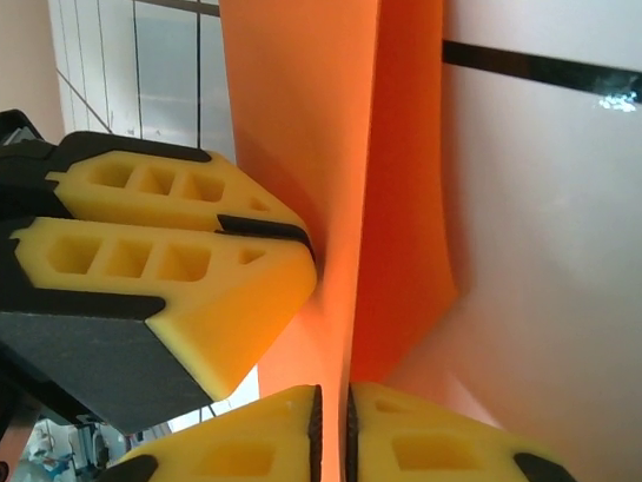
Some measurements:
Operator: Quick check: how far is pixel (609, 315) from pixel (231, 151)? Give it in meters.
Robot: 0.140
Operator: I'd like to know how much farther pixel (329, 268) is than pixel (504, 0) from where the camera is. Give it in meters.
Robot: 0.036
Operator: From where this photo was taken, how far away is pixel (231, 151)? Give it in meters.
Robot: 0.177
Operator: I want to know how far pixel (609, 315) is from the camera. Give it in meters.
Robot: 0.070
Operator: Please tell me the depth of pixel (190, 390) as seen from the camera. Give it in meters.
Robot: 0.108
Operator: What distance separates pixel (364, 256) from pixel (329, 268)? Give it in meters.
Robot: 0.009
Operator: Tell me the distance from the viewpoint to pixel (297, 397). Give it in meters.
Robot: 0.081
